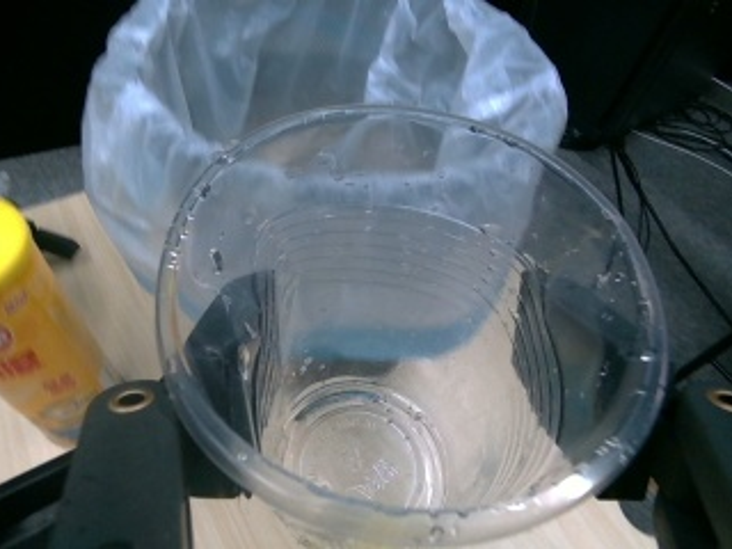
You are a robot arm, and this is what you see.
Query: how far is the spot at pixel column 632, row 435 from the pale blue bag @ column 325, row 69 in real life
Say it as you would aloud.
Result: Thirty-seven centimetres.
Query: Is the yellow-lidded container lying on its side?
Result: No, it's upright.
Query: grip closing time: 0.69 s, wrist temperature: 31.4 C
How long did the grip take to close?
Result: The grip took 0.69 s to close.
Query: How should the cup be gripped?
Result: Gently, so it doesn't get crushed.
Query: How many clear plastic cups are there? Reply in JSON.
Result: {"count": 1}
